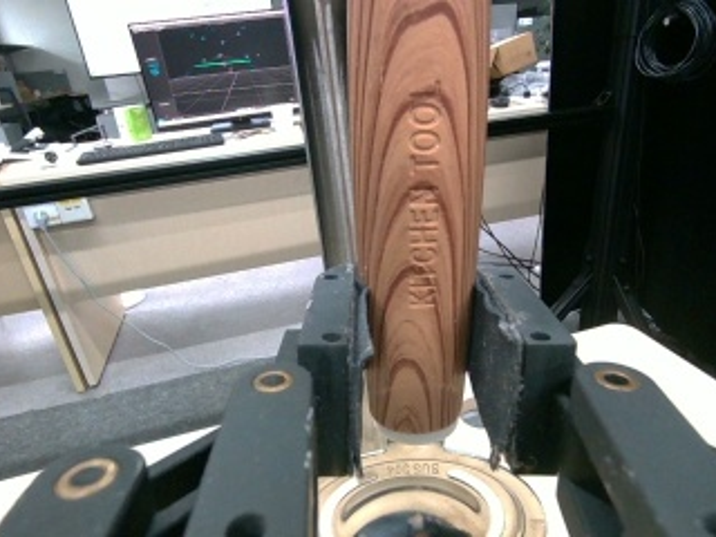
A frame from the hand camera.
Where in the image do you see a metal pole, and how far from the camera (in meters)?
(321, 135), 0.144 meters

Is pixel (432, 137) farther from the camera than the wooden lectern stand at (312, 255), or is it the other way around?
Not in view.

